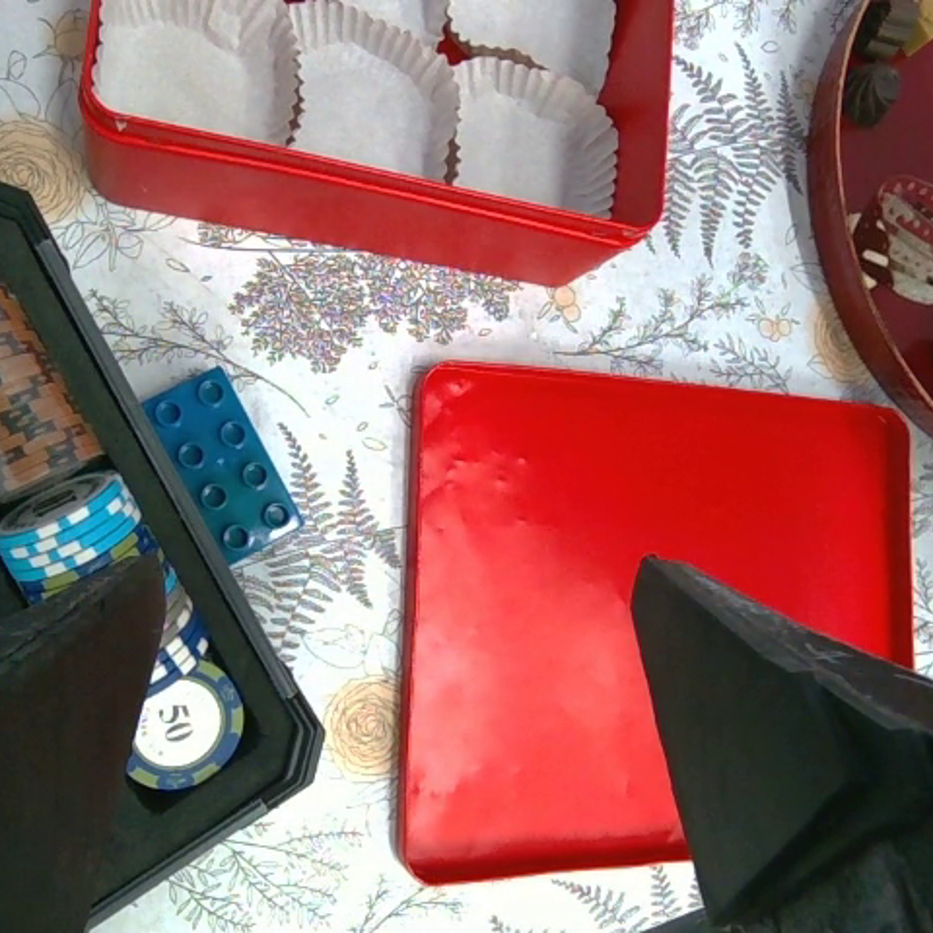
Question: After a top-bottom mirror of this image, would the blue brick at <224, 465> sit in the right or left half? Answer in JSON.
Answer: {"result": "left"}

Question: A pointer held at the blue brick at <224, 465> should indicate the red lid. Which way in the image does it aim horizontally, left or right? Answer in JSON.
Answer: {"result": "right"}

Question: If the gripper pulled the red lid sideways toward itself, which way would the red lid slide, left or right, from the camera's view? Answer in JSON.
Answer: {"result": "left"}

